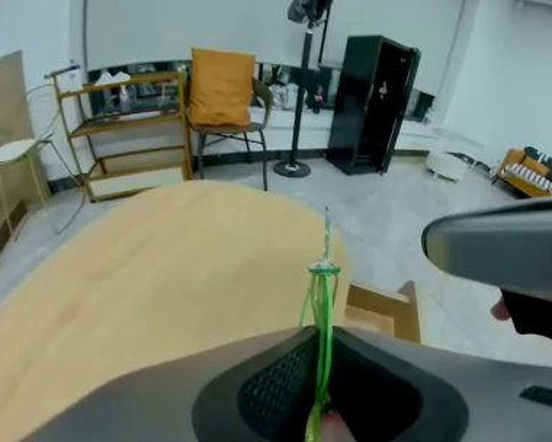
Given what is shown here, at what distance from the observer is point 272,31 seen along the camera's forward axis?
1.349m

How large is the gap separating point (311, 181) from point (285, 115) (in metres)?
0.605

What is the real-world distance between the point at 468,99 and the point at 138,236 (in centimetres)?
344.6

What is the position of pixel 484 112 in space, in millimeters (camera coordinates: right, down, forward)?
(2852, -1573, 2044)

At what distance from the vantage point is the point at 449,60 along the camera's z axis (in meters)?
1.785

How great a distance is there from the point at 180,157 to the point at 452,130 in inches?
121.69

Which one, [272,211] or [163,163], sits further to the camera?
[163,163]

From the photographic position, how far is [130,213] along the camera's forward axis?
430 millimetres

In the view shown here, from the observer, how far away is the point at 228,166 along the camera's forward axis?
1.685 m

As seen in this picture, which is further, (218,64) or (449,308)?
(218,64)

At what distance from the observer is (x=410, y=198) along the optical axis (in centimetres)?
147.7

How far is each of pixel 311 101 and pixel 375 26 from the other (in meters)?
0.961

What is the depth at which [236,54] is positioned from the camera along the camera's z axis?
1.213 meters

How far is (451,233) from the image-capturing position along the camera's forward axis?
0.266 feet

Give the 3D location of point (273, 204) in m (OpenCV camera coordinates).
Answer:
(-0.005, -0.037, 0.484)

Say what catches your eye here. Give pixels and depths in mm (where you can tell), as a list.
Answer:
- coat stand (314, 7)
- drawer (384, 310): 380 mm
- orange chair (224, 98): 1223 mm

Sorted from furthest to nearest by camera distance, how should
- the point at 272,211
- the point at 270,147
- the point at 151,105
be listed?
the point at 270,147
the point at 151,105
the point at 272,211

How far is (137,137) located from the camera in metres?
1.389
